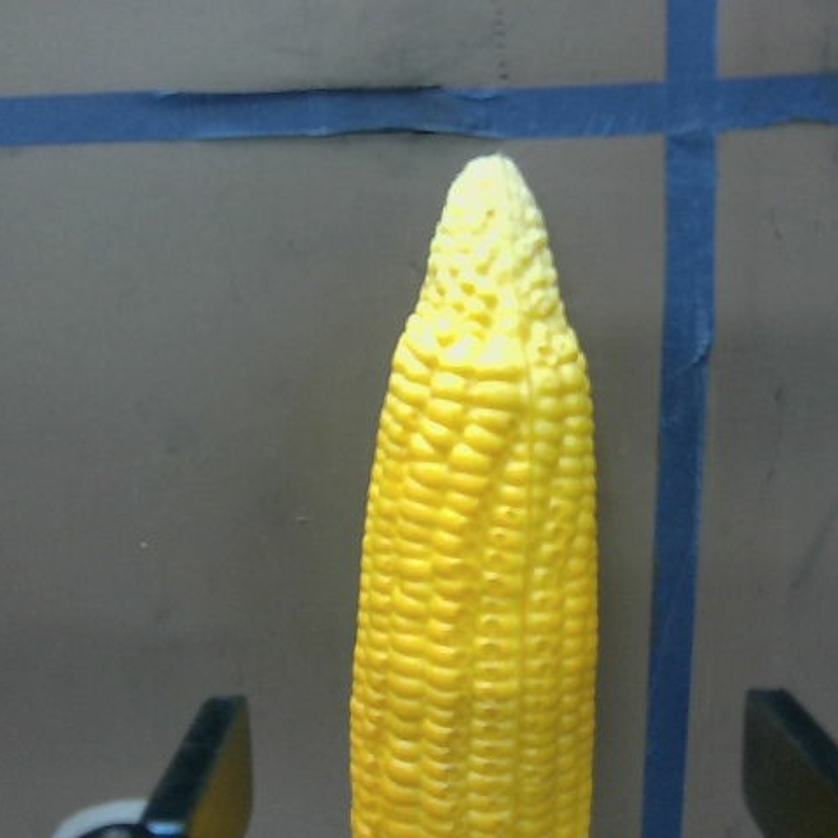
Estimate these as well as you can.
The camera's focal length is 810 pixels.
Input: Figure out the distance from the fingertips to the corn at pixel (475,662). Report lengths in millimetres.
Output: 22
